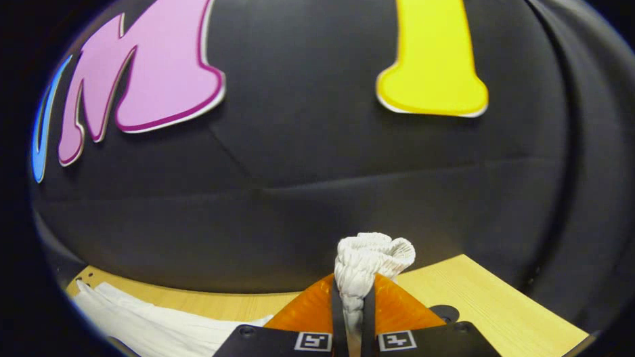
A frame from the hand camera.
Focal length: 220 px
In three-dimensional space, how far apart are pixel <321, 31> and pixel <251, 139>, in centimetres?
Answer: 16 centimetres
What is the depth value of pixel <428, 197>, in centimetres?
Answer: 29 centimetres
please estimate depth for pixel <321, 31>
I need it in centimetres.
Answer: 18 centimetres
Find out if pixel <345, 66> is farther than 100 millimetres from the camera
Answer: Yes
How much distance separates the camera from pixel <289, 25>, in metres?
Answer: 0.18 metres
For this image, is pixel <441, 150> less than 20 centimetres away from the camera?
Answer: No
